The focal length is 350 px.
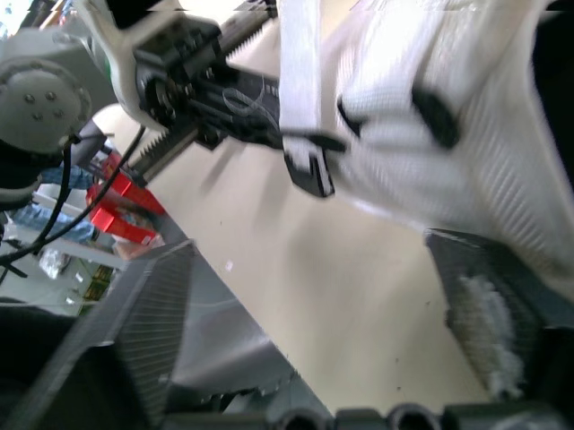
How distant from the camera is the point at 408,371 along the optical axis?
10.8 centimetres

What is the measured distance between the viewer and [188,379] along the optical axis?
338 millimetres

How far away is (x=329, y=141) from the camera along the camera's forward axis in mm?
102

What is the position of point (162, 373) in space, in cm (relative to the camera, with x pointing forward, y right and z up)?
(7.1, -2.6, -3.2)

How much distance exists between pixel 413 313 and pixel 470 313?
0.040m

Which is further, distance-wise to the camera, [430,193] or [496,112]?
[430,193]

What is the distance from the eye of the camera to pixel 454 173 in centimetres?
7.7

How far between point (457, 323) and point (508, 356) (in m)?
0.016

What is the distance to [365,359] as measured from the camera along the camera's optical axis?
119 millimetres

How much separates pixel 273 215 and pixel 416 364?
3.62 inches

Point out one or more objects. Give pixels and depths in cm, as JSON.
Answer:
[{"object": "hanging strap", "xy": [300, 98], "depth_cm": 10.3}]

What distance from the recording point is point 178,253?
9.1 centimetres

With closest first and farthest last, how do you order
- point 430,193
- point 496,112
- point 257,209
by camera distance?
point 496,112
point 430,193
point 257,209

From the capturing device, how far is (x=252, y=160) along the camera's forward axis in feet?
0.639

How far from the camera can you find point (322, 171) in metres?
0.113

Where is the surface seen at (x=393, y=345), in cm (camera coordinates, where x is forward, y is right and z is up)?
(11.5, 3.4, -4.2)

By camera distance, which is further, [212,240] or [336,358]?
[212,240]

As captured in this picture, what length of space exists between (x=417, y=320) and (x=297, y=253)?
6.0cm
